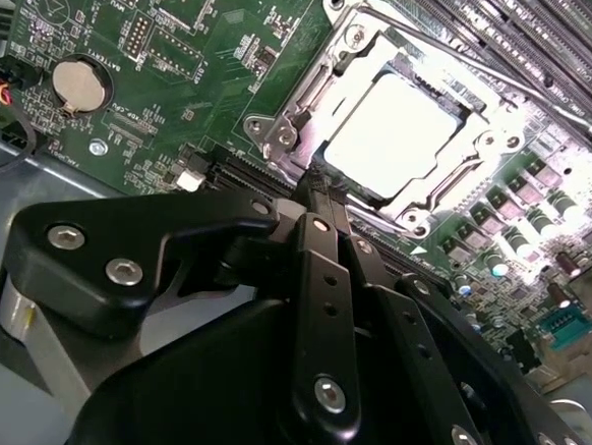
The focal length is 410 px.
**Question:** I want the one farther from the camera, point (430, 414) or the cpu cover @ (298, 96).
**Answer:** the cpu cover @ (298, 96)

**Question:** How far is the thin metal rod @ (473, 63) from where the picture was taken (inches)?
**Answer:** 6 in

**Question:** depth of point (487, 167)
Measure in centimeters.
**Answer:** 18 cm

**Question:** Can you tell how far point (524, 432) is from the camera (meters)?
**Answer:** 0.08 m

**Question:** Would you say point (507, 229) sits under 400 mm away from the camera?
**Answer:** yep

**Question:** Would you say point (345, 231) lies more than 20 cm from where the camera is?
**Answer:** nope

